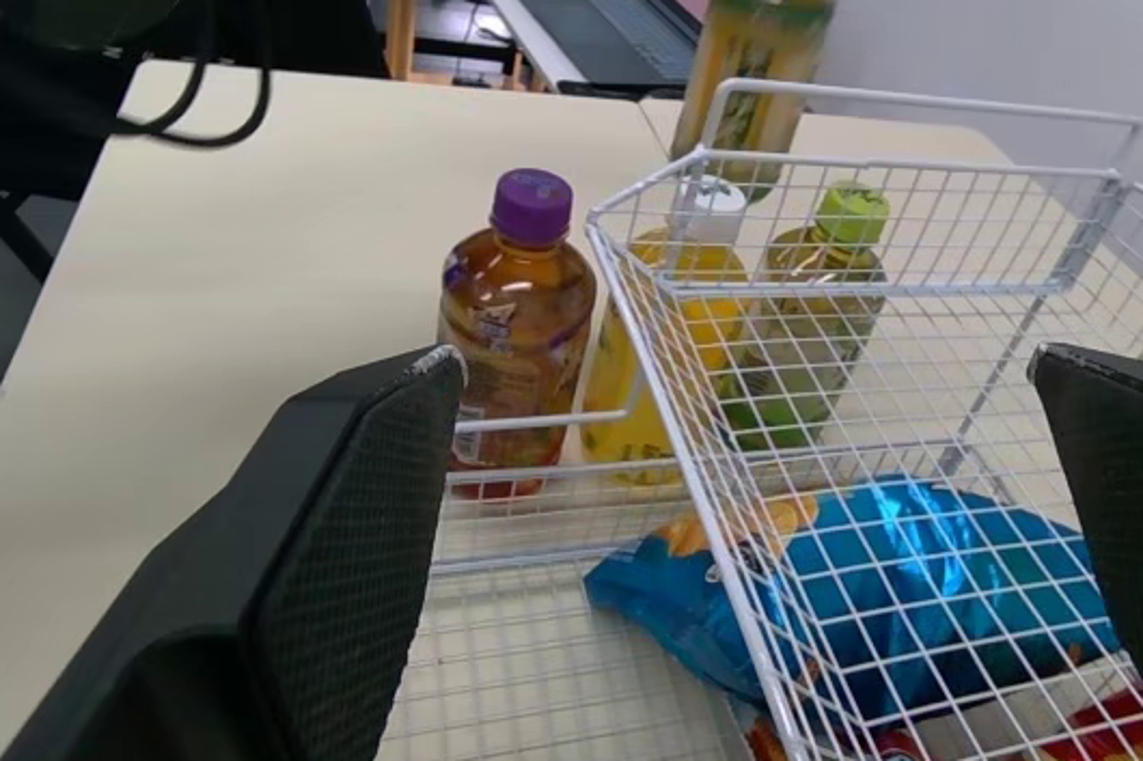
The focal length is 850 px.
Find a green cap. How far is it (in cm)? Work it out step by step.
Pixel: (855, 212)
Edges: (822, 202), (884, 225)
Span in the image = √((884 − 822)² + (225 − 202)²) = 66 px
Real span ≈ 2.8 cm
Depth = focal length × real span / span in the image = 850 × 2.8 / 66 = 36.1 cm
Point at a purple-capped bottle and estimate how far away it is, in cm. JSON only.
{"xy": [516, 287], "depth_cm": 31.7}
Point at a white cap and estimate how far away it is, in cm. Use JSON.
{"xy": [721, 208], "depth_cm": 32.2}
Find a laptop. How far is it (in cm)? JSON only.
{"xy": [630, 39], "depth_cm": 115.1}
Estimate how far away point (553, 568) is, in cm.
35.6
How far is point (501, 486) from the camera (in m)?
0.37
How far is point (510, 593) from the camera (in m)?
0.34
